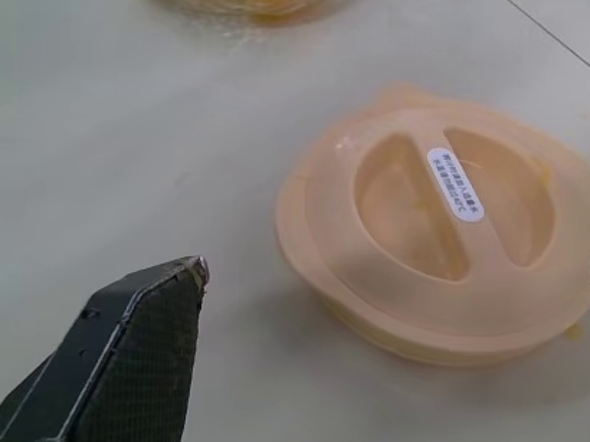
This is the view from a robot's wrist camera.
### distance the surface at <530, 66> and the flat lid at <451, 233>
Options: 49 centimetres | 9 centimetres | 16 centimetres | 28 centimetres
16 centimetres

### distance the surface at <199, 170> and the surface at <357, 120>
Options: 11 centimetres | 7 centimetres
7 centimetres

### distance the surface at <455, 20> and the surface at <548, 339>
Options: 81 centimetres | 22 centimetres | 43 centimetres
22 centimetres

